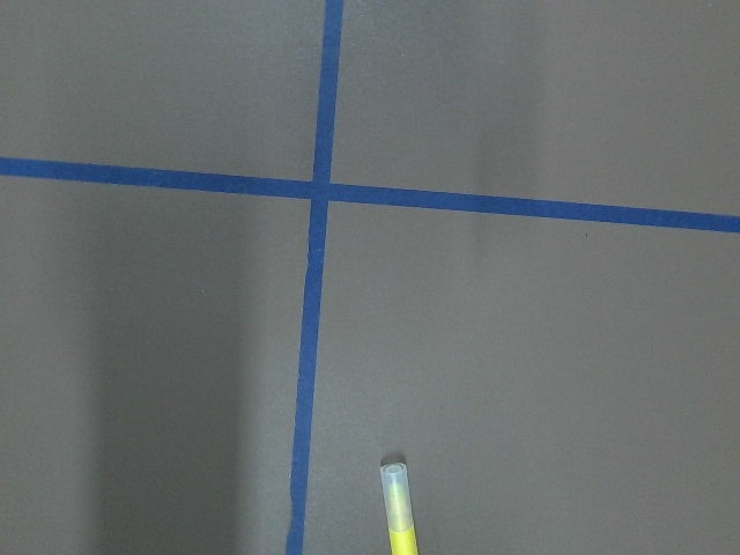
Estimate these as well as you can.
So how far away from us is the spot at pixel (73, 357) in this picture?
~31 centimeters.
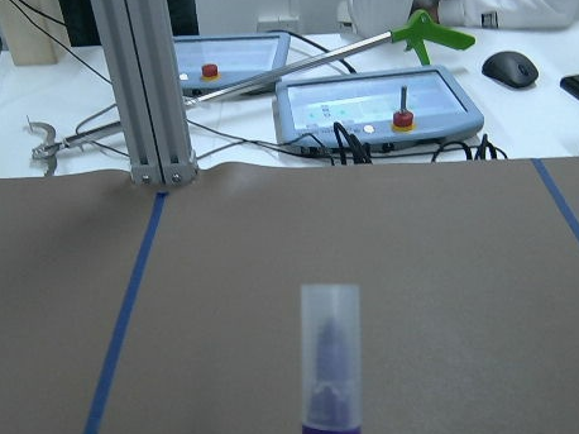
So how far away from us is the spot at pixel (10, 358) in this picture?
~45 centimeters.
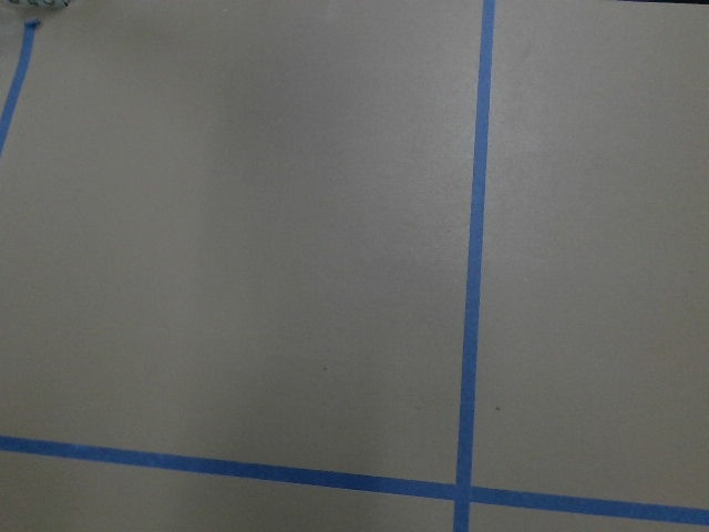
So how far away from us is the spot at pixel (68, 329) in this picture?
~38 centimeters.
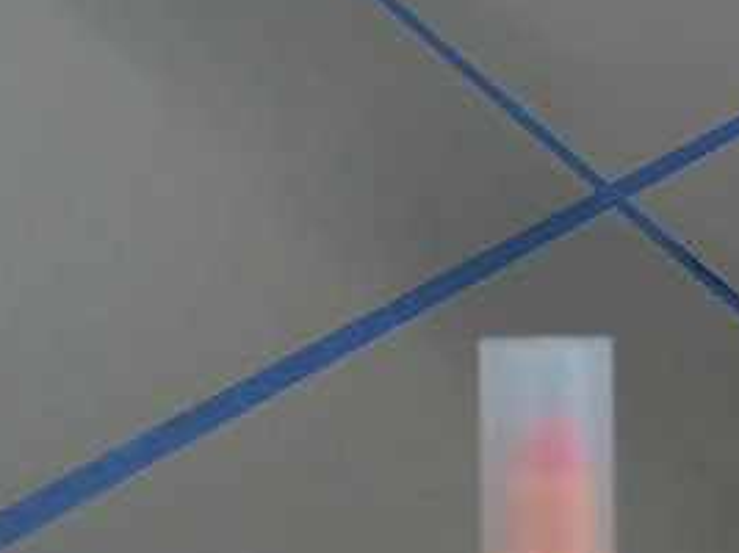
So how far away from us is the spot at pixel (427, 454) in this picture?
~42 centimeters.
